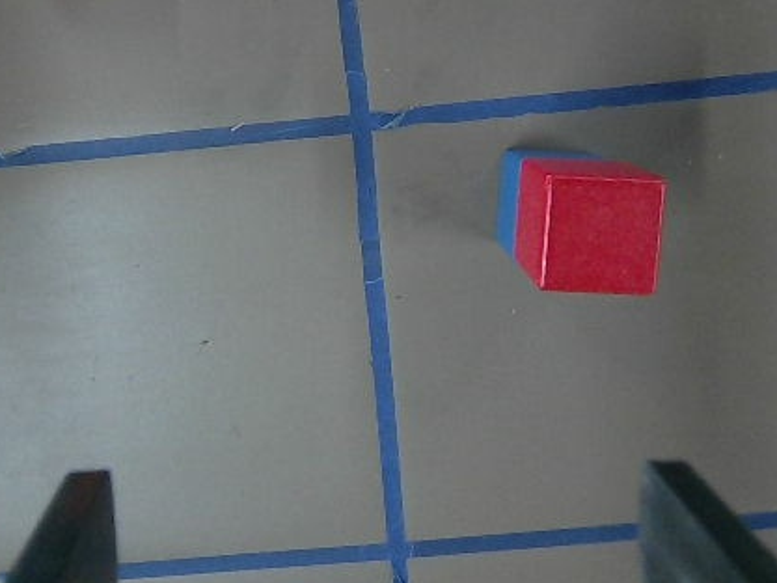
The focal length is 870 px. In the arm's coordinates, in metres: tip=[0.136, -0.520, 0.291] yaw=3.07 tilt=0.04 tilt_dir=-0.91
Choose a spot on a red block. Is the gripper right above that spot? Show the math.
Red block: at (591, 215)
Spot straight below the gripper: (347, 238)
Gap right in the image ~ 0.098 m
Gap up in the image ~ 0.022 m
Image right, in the arm's axes = (cos(yaw), sin(yaw)) = (cos(3.07), sin(3.07)) = (-0.997, 0.072)
Image up, in the arm's axes = (-sin(yaw), cos(yaw)) = (-0.072, -0.997)
Move = gap right * image right + gap up * image up = 0.098 * (-0.997, 0.072) + 0.022 * (-0.072, -0.997) = (-0.099, -0.015) m
Goal = tip + move = (0.136, -0.520) + (-0.099, -0.015) = (0.037, -0.535) m
Distance to move = sqrt((-0.099)**2 + (-0.015)**2) = 0.100 m
Lined up (within 0.02 m)? 0.100 >= 0.02, so no
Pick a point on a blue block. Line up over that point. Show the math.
Blue block: at (513, 159)
Spot straight below the gripper: (347, 238)
Gap right in the image ~ 0.081 m
Gap up in the image ~ 0.041 m
Image right, in the arm's axes = (cos(yaw), sin(yaw)) = (cos(3.07), sin(3.07)) = (-0.997, 0.072)
Image up, in the arm's axes = (-sin(yaw), cos(yaw)) = (-0.072, -0.997)
Move = gap right * image right + gap up * image up = 0.081 * (-0.997, 0.072) + 0.041 * (-0.072, -0.997) = (-0.084, -0.035) m
Goal = tip + move = (0.136, -0.520) + (-0.084, -0.035) = (0.052, -0.555) m
Distance to move = sqrt((-0.084)**2 + (-0.035)**2) = 0.091 m
Lined up already (within 0.02 m)? 0.091 >= 0.02, so no
